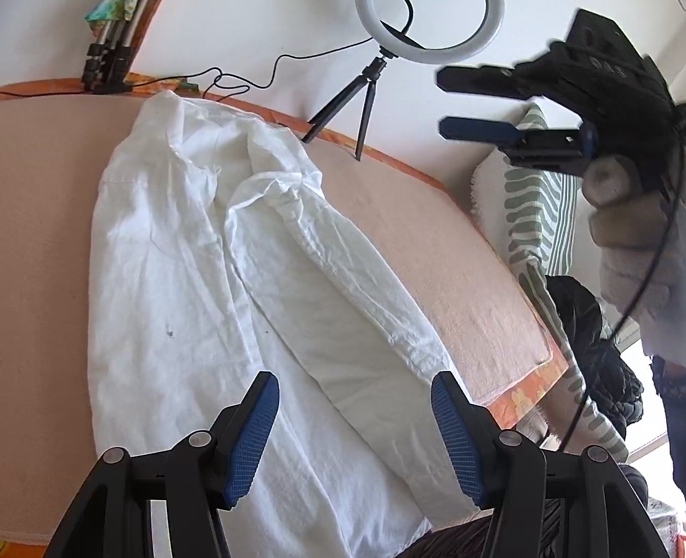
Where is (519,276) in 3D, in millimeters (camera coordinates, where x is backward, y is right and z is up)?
(-757, 479, 12)

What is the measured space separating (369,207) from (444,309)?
0.613 ft

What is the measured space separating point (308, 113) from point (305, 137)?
5.11 inches

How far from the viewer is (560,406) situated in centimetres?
58.8

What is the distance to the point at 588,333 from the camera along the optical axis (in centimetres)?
66.4

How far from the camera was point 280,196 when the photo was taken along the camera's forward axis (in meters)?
0.280

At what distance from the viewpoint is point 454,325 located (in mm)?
371

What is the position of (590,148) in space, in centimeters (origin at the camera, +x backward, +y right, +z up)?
(-13.3, 14.7, 8.1)

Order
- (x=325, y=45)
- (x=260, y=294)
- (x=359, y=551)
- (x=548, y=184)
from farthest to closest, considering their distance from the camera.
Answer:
(x=548, y=184), (x=325, y=45), (x=260, y=294), (x=359, y=551)

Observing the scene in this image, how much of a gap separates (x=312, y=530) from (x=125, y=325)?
0.160 metres

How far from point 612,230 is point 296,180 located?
285 mm

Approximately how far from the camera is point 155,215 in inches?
8.23

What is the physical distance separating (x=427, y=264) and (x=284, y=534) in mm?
384

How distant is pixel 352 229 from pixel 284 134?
0.764 feet

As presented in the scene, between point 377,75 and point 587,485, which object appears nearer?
point 587,485

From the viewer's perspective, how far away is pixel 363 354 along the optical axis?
247 mm

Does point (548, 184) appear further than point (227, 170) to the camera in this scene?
Yes

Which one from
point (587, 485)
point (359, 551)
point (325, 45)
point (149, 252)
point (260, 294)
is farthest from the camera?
point (325, 45)

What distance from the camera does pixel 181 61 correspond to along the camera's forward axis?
38.7 cm

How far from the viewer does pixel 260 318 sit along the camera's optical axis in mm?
220

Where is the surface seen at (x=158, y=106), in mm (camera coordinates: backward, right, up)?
(-294, -228, 215)

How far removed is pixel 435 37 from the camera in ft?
1.615

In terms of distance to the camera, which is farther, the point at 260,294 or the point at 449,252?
the point at 449,252
